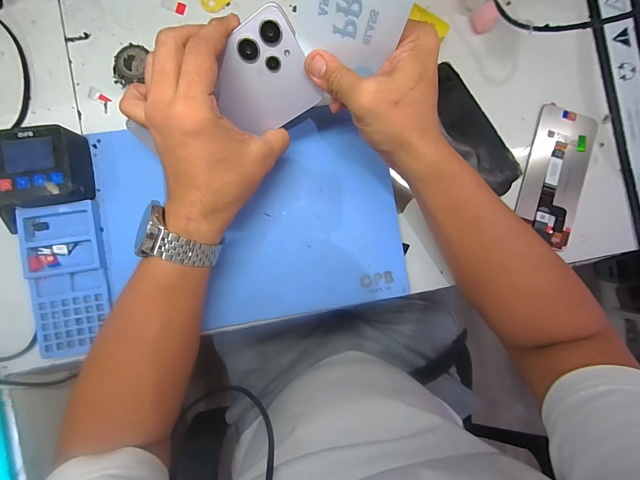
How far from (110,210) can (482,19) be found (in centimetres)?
46.5

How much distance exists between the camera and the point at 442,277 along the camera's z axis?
0.316 meters

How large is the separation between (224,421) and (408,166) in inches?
17.85

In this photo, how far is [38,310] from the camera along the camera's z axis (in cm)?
27.7

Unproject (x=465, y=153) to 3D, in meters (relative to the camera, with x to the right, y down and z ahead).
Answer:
(0.164, -0.098, 0.315)

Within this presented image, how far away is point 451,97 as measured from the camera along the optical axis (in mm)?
316

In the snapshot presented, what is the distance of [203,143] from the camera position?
0.199 metres

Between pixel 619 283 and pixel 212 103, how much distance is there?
1.528 m

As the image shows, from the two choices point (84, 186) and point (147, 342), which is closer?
point (147, 342)

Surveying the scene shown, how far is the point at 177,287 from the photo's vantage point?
23.1cm

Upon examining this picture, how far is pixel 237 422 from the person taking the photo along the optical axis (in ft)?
1.440

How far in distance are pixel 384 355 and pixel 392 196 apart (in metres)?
0.286

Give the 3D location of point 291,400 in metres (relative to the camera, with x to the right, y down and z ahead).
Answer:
(-0.038, 0.213, 0.371)

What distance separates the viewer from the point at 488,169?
31.7cm

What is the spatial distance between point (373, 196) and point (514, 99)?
209 millimetres

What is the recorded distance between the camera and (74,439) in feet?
0.752

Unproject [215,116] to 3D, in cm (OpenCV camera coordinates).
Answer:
(-7.5, -8.9, 20.0)

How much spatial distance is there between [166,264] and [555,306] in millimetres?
328

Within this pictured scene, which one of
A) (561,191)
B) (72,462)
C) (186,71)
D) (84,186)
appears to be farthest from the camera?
(561,191)

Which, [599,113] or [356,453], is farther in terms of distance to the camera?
[599,113]

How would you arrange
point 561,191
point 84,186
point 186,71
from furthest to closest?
point 561,191
point 84,186
point 186,71

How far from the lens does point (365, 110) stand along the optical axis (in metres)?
0.195

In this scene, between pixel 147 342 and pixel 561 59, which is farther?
pixel 561 59
